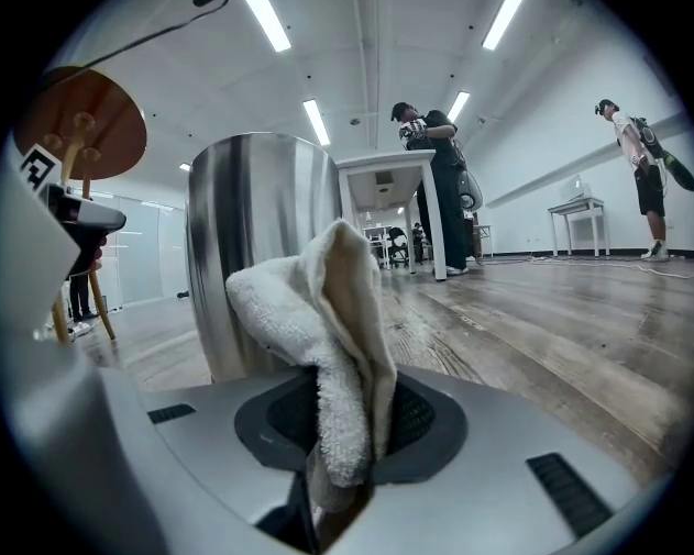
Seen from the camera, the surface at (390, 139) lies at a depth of 3.59 metres.
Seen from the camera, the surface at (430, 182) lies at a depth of 0.82 metres.
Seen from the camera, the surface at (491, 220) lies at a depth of 3.63 metres.
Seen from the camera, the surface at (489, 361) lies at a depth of 0.16 metres.
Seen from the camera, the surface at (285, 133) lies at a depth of 3.22 metres.
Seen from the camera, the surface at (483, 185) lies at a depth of 3.44 metres.
